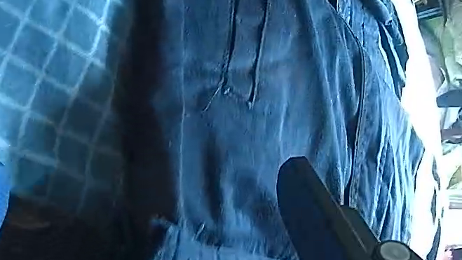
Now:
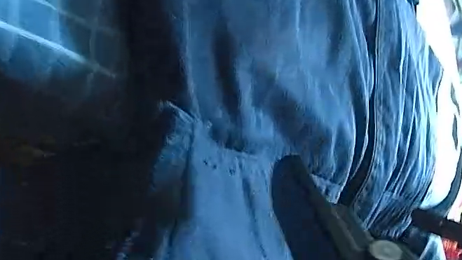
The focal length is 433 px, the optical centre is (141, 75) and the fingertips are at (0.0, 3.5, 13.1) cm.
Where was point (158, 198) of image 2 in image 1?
out of view
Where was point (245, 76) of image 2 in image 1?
[228, 182]
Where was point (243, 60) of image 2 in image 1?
[228, 168]
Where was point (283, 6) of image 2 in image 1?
[269, 114]
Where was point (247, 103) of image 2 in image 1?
[229, 204]
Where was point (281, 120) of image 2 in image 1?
[259, 217]
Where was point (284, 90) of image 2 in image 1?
[264, 190]
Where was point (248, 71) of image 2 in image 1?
[232, 176]
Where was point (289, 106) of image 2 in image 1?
[267, 205]
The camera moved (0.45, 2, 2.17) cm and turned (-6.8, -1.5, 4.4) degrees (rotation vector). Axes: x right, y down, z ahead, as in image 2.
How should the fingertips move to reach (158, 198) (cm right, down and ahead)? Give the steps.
Same point in image 1: out of view, so can't triangulate
Depth by eye ≈ 10.7 cm
Right of the camera = (x - centre x) · depth / focal length = (158 - 141) · 10.7 / 433 = 0.4 cm
Down from the camera = (y - centre y) · depth / focal length = (198 - 75) · 10.7 / 433 = 3.0 cm
From the fingertips = (right, down, depth) - fingertips = (0.4, 3.0, 10.7) - (0.0, 3.5, 13.1) = (0.4, -0.5, -2.4) cm
If I closed now, would that point be between the fingertips? yes
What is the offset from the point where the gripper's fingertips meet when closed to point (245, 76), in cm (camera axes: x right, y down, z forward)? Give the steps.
Same point in image 1: (228, 182)
Lens distortion: too large to triangulate
Depth by eye ≈ 13.8 cm
Right of the camera = (x - centre x) · depth / focal length = (245 - 141) · 13.8 / 433 = 3.3 cm
Down from the camera = (y - centre y) · depth / focal length = (76 - 75) · 13.8 / 433 = 0.0 cm
From the fingertips = (right, down, depth) - fingertips = (3.3, 0.0, 13.8) - (0.0, 3.5, 13.1) = (3.3, -3.5, 0.7) cm
If I closed now, would that point be between the fingertips? no
